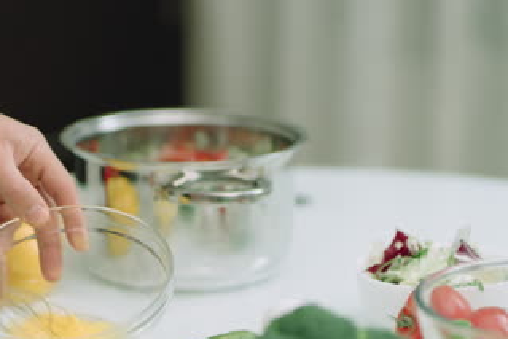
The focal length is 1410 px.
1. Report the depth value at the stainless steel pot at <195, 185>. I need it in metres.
Along the camera's viewing axis, the stainless steel pot at <195, 185> is 1.205 metres out.
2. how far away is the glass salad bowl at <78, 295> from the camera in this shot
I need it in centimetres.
The glass salad bowl at <78, 295> appears at a camera distance of 119.5 centimetres.
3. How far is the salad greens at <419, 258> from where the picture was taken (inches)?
From where the picture was taken, the salad greens at <419, 258> is about 44.7 inches away.
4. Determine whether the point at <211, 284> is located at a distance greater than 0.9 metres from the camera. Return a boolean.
True
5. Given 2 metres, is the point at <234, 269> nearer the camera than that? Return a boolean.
True
